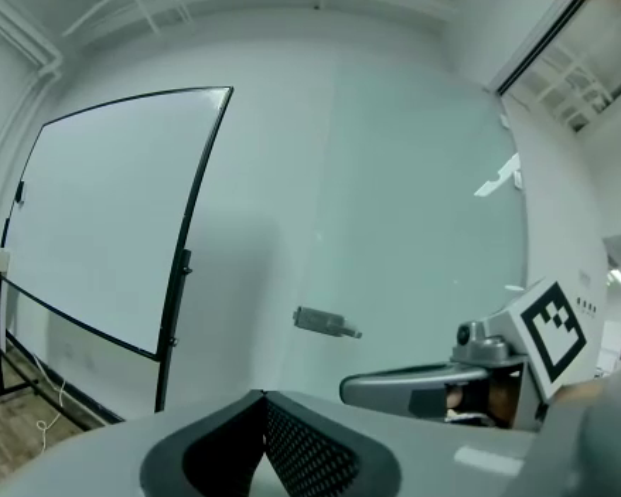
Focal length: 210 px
distance camera to the spot at 241,123	107 cm
the spot at 219,360 distance from lens	82 cm
Euclidean distance the spot at 128,221 to the whiteboard at 115,214	7 cm
the spot at 219,360 ↔ the spot at 241,123 distance	122 cm
direct distance the spot at 178,281–the spot at 245,252	46 cm
larger camera distance the whiteboard at 115,214 or the spot at 386,366	the spot at 386,366
distance camera to the spot at 178,281	48 cm
